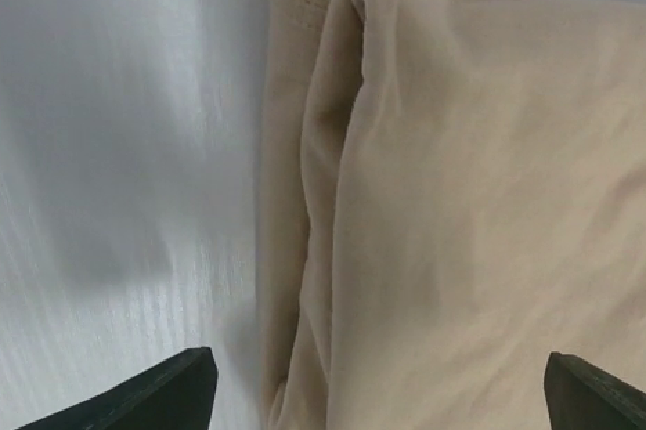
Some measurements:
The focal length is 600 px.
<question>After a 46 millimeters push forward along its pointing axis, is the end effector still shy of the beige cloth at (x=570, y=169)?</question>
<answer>Yes</answer>
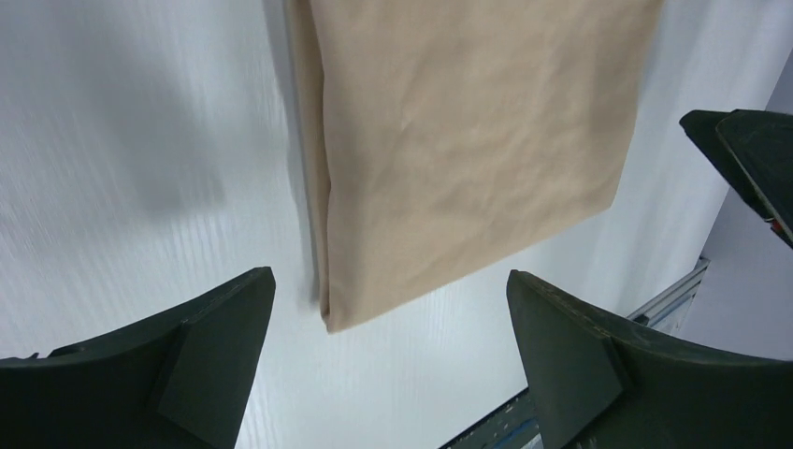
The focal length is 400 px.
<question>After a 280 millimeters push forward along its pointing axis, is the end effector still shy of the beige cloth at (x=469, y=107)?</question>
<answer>No</answer>
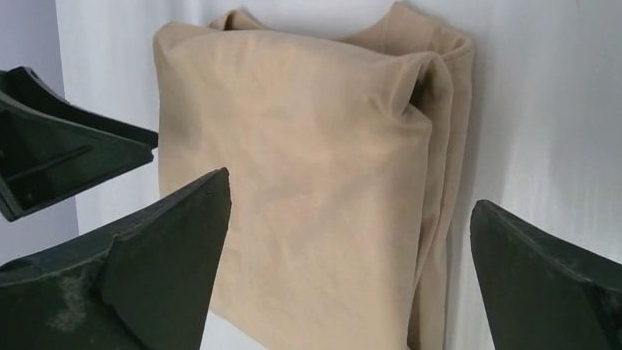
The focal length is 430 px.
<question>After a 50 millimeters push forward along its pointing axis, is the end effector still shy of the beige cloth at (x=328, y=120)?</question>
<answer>Yes</answer>
